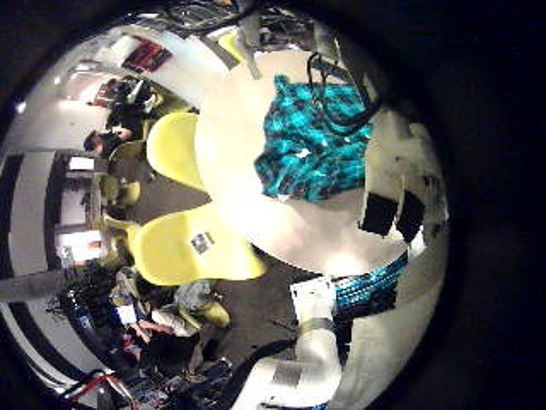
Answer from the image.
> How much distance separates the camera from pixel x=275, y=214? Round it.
12 in.
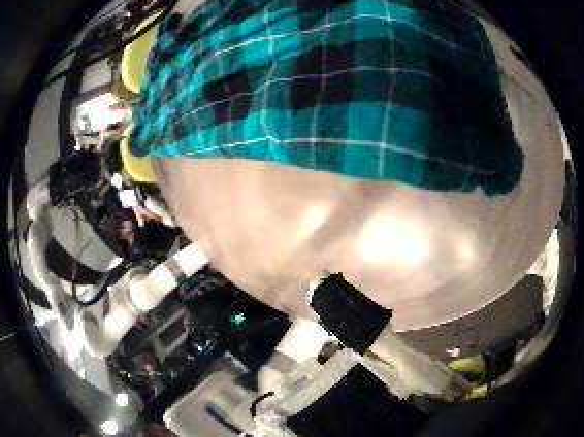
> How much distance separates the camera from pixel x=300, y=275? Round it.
8 in.
